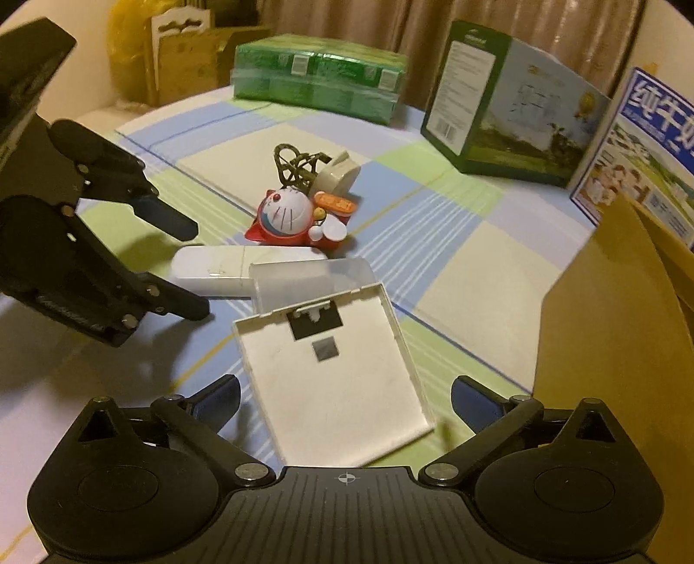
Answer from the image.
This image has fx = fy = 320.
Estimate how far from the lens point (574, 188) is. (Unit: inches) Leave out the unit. 17.4
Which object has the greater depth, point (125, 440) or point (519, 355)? point (519, 355)
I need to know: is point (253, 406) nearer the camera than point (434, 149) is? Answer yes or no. yes
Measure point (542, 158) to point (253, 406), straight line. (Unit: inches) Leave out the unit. 19.8
